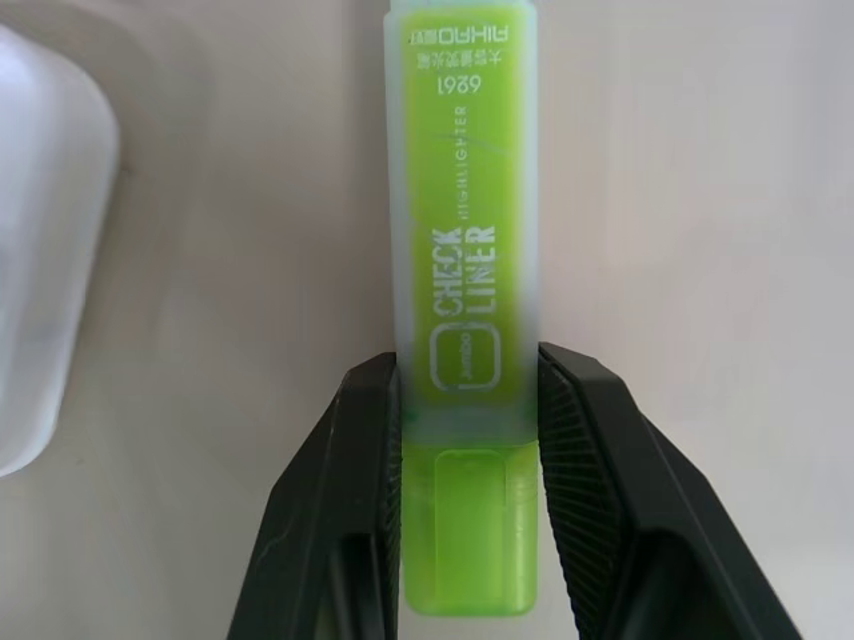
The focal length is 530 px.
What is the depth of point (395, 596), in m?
0.070
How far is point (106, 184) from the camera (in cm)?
9.5
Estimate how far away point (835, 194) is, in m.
0.096
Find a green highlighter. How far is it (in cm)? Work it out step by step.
Position in the image: (461, 59)
Edges: (396, 308), (536, 307)
Span in pixels = √((536 − 396)² + (308 − 307)²) = 140 px
Real span ≈ 2.2 cm
Distance = focal length × real span / span in pixels = 530 × 2.2 / 140 = 8.3 cm
